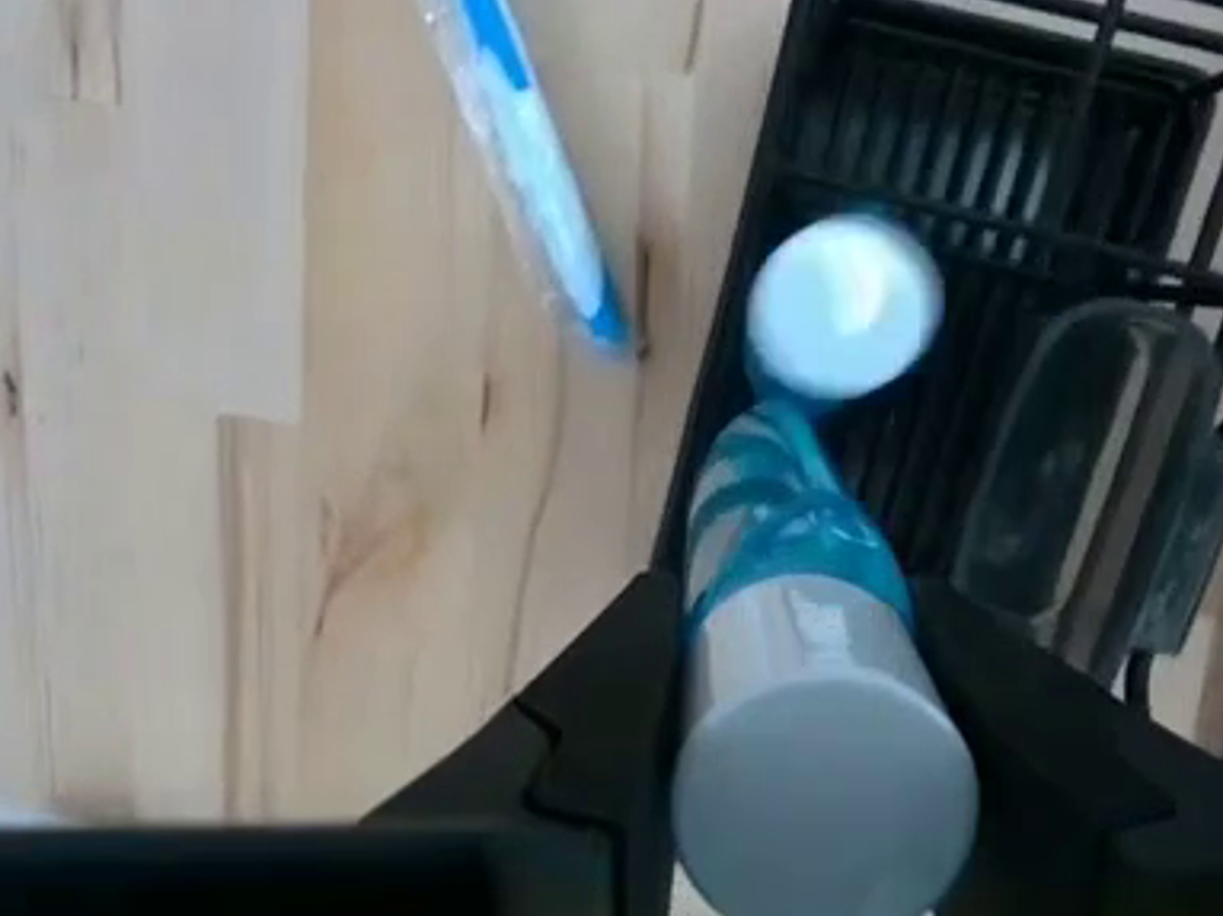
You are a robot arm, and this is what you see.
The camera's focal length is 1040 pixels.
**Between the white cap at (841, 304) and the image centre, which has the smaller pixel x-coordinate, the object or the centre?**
the centre

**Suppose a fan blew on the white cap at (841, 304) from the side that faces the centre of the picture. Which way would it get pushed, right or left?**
right

